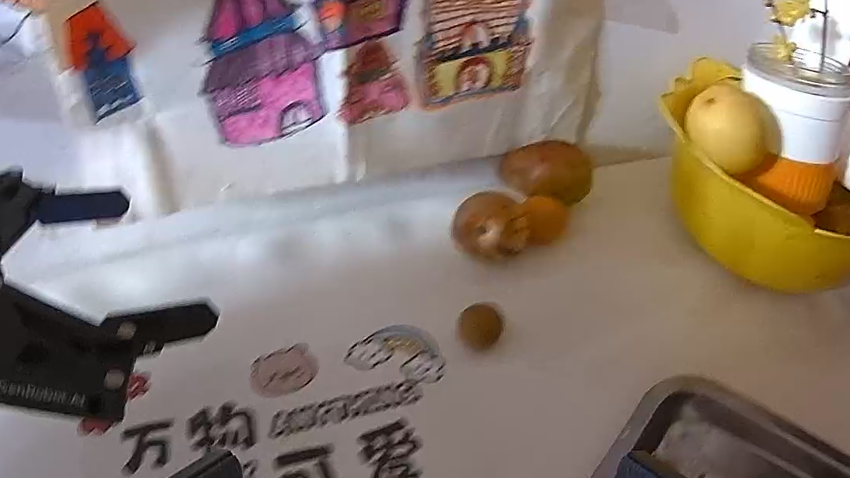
Does dragging the tray at [713, 434] rightward take it away from the middle of the image?
yes
Scanning the photo from its right edge to its left, does the centre come before or after the brown fruit at [553, 168]?
after
If a hook dragged the tray at [713, 434] horizontally until it reached the nearer side edge of the picture, would it move left or right?
right
